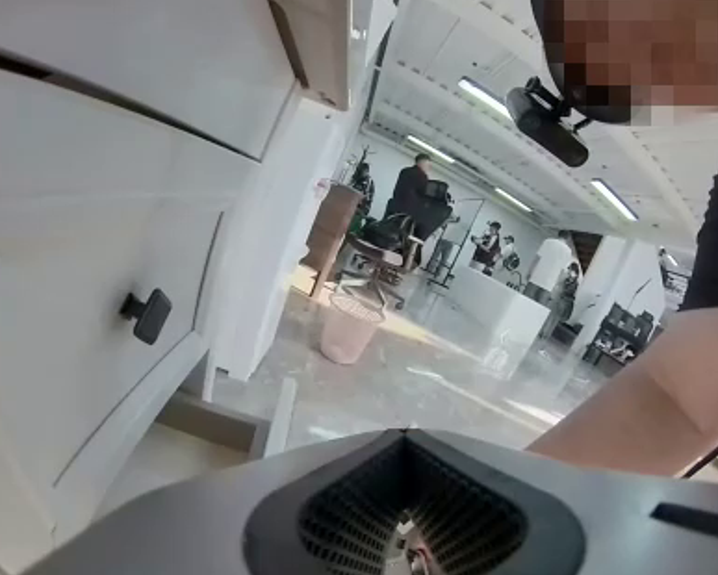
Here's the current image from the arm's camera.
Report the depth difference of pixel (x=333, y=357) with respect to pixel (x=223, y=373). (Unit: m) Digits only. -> 0.35
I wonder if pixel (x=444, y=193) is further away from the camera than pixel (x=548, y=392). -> Yes
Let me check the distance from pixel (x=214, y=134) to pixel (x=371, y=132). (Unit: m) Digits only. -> 6.11
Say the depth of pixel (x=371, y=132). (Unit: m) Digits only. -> 5.42
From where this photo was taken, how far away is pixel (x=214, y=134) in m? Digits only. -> 0.17
